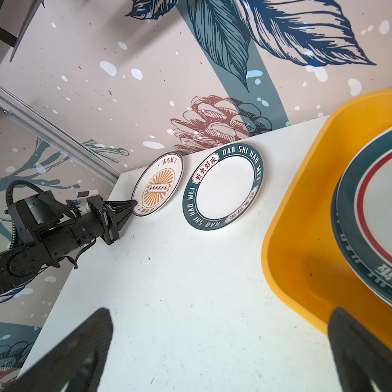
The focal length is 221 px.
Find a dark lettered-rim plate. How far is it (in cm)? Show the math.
Pixel: (222, 186)
Opposite edges: (191, 225), (255, 148)
Size in the image = sqrt((255 - 191)^2 + (225 - 148)^2) = 100 px
True size ≈ 17.7 cm
Distance from the camera = focal length * true size / size in the image = 221 * 17.7 / 100 = 39.1 cm
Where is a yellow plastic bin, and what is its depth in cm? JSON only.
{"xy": [291, 237], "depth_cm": 26.3}
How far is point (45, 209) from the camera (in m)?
0.416
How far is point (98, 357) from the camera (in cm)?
8.4
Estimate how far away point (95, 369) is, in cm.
8.3
